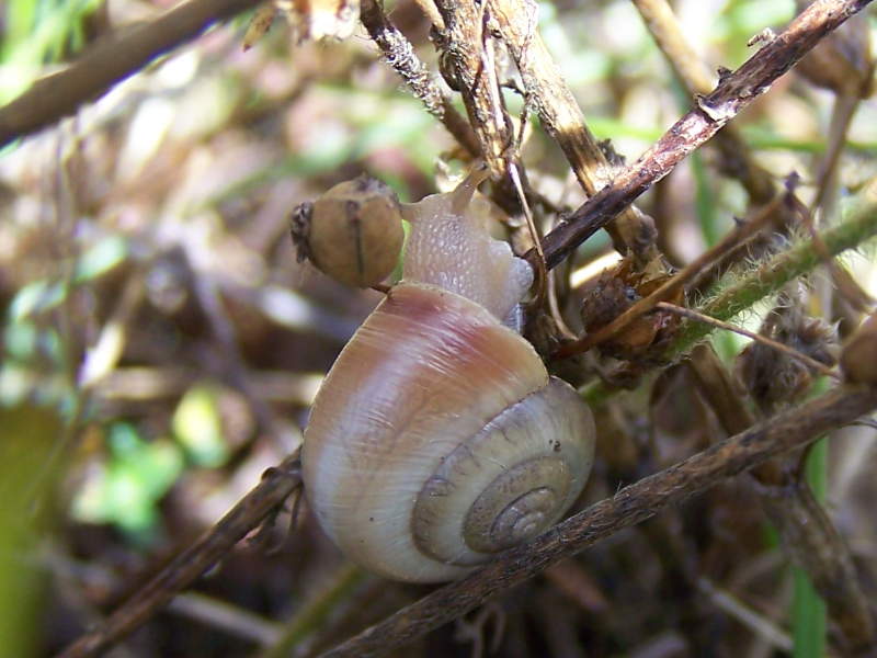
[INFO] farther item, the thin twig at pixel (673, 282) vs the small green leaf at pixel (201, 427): The small green leaf.
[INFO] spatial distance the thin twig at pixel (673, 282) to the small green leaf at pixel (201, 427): 2.2 in.
